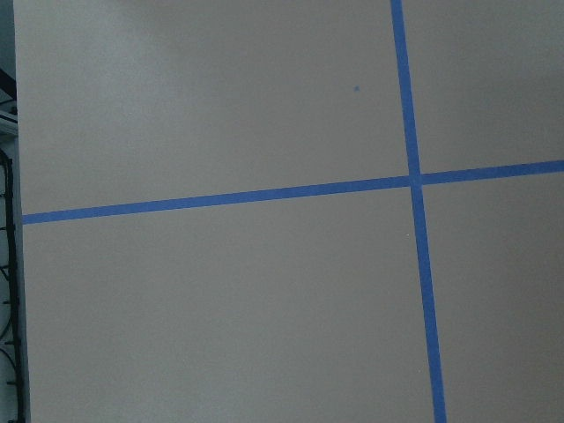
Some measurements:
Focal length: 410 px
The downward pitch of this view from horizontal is 81°.
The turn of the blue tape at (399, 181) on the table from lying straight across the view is 5°.
